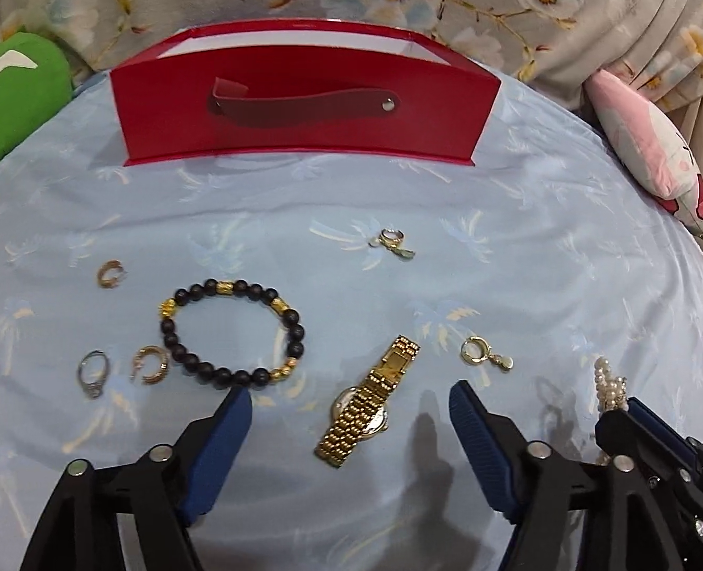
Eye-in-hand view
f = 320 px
[request] Figure out the depth difference between the red box at [304, 116] and the closer point at [249, 340]
Measure in inches. Roughly is fine. Number only.
[reply] 3
[request] Estimate the distance from the camera to the point at [246, 500]. Measure in inches. Roughly is fine. Number only.
[reply] 4
[request] Depth of the gold watch at [369, 405] from the viewer, in inches? Roughly is fine. Number only.
[reply] 5
[request] I need to know: is the point at [447, 356] over 10 inches from the camera? Write 1 for yes and 0 for no.
[reply] 0
[request] Distance from the red box at [304, 116] to the gold watch at [369, 405], in inches? Roughly is fine. Number only.
[reply] 8
[request] Compare the depth of the point at [570, 450] and the point at [71, 255]. Which is farther?
[reply] point at [71, 255]
[request] distance from camera to the point at [524, 294], in inches? Roughly is fine. Number only.
[reply] 7
